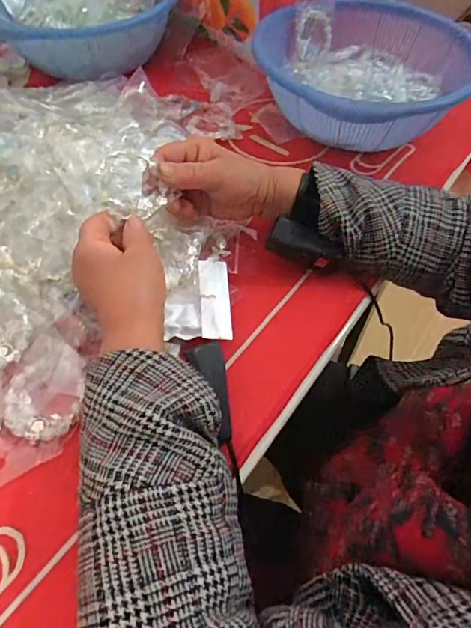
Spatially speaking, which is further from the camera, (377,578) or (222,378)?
(222,378)

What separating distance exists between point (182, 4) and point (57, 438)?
2.014ft

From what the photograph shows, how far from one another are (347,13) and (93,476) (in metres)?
0.601

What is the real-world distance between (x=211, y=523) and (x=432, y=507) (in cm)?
11.9

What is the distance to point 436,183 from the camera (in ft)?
2.759

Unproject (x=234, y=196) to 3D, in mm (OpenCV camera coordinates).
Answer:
(-1, -106, 395)

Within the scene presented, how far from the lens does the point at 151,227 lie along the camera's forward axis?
0.403 metres

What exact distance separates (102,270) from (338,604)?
255 mm

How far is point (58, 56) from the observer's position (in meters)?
0.536

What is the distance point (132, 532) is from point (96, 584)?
3.0 cm

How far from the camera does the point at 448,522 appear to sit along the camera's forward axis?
0.208 metres

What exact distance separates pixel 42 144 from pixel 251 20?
0.347m

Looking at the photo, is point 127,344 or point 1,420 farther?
point 1,420

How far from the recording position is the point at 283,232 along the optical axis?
1.274 feet

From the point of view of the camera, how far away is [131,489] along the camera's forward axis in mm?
258

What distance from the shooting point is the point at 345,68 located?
523mm

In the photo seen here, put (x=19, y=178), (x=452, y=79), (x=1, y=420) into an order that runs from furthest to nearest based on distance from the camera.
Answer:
(x=452, y=79) > (x=19, y=178) > (x=1, y=420)

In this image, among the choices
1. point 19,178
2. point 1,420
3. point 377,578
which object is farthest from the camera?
point 19,178

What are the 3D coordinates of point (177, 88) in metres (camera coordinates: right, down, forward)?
(-0.083, -0.326, 0.626)

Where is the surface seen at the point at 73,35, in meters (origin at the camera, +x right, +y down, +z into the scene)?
(-0.189, -0.325, 0.501)

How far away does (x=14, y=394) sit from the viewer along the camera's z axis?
1.148 feet

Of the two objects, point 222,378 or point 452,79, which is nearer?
point 222,378

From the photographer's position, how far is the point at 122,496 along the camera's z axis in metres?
0.257
